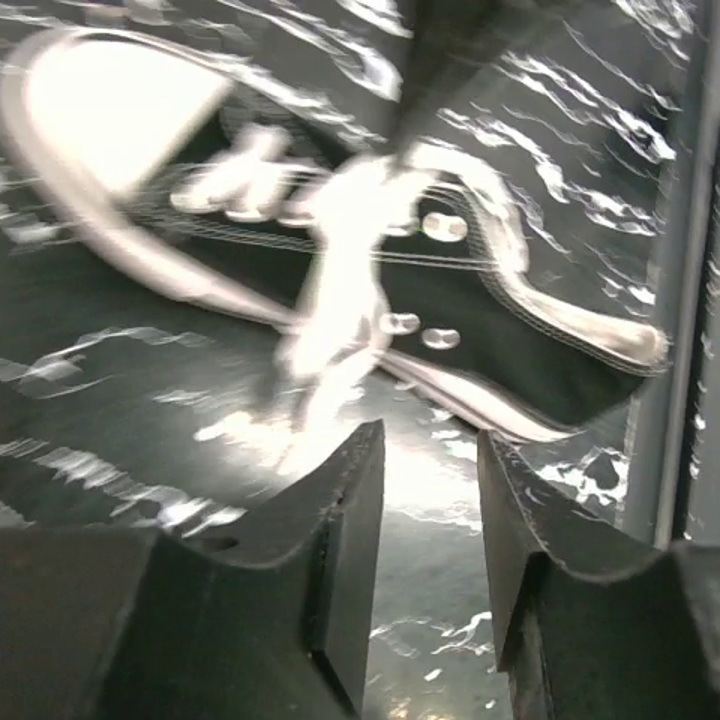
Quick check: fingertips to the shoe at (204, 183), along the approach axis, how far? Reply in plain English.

The gripper's remaining advance to be level with the shoe at (204, 183) is 9.2 cm.

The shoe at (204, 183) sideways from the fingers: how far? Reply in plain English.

The side offset from the fingertips to the shoe at (204, 183) works out to 7.9 cm left.

